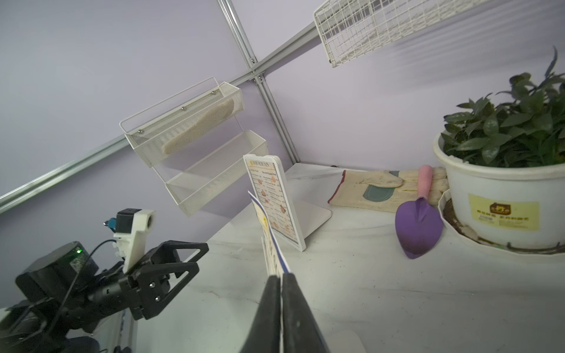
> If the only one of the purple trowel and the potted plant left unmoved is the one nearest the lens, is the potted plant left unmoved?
yes
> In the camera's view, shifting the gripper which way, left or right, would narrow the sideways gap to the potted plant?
right
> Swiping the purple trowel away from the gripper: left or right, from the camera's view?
right
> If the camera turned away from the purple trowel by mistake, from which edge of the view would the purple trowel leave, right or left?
right
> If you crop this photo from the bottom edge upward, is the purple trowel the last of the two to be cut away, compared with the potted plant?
no
